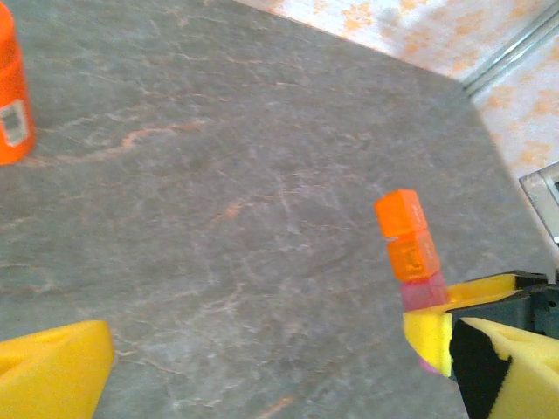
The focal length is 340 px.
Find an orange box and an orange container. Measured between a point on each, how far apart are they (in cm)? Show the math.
Orange box: at (412, 253), depth: about 21.3 cm
Orange container: at (16, 121), depth: about 23.0 cm
Gap across the image: about 27.5 cm
Depth gap = 23.0 - 21.3 = 1.7 cm
Straight-line distance = sqrt(gap across the image^2 + depth gap^2) = sqrt(27.5^2 + 1.7^2) = 27.6 cm
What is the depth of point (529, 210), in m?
0.604
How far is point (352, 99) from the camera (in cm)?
51.1
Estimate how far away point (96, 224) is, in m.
0.266
